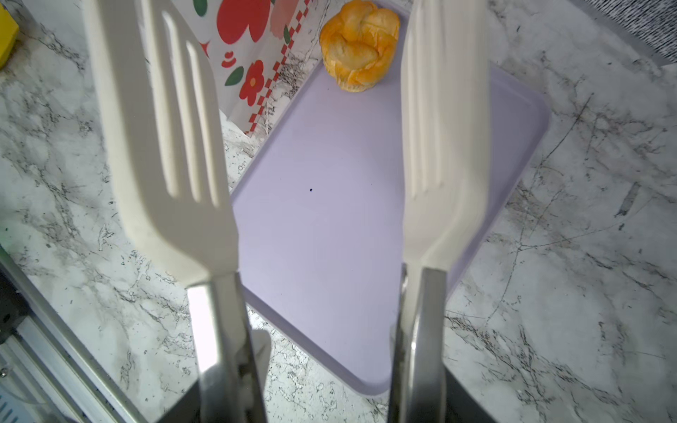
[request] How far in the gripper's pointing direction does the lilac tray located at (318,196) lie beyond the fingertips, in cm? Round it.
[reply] 20cm
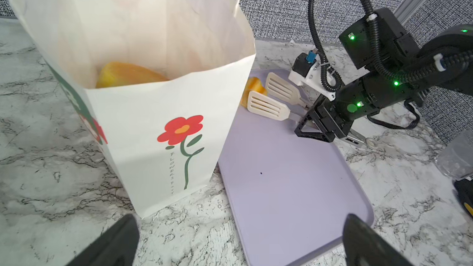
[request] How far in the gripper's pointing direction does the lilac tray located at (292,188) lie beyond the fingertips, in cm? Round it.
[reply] 22cm
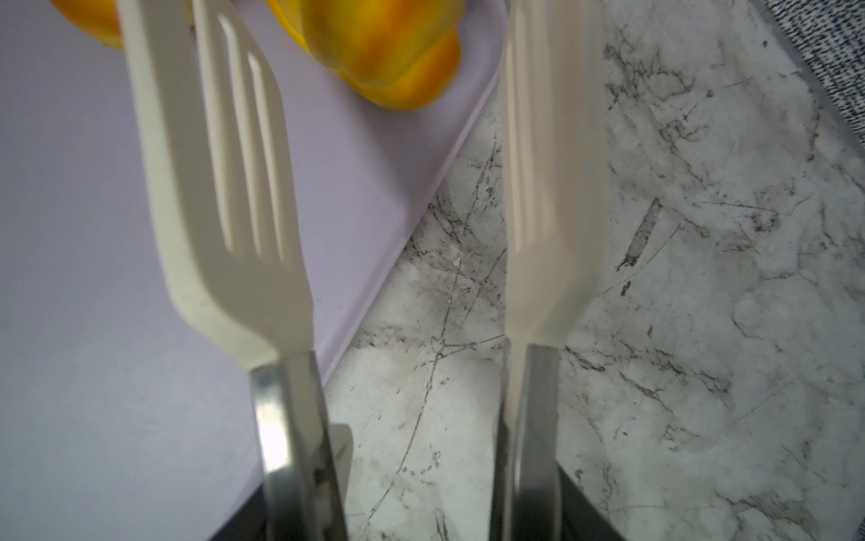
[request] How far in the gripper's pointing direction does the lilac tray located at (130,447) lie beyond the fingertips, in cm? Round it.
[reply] 2cm
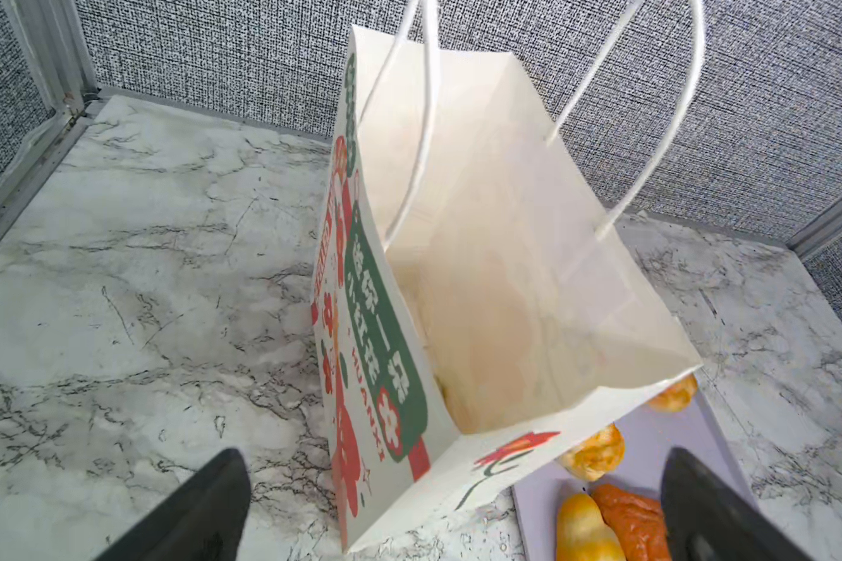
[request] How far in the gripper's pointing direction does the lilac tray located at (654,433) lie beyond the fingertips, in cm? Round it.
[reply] 25cm
